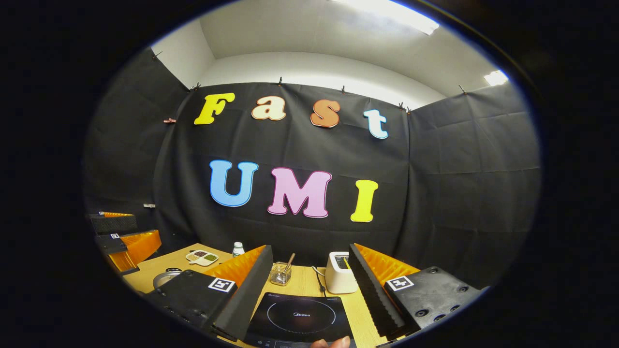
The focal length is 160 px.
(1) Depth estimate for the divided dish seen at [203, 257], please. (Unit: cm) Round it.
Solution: The depth is 57 cm.
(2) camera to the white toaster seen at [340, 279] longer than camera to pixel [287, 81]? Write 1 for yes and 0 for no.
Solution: 0
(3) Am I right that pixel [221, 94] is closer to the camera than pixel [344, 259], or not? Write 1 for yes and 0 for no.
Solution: 0
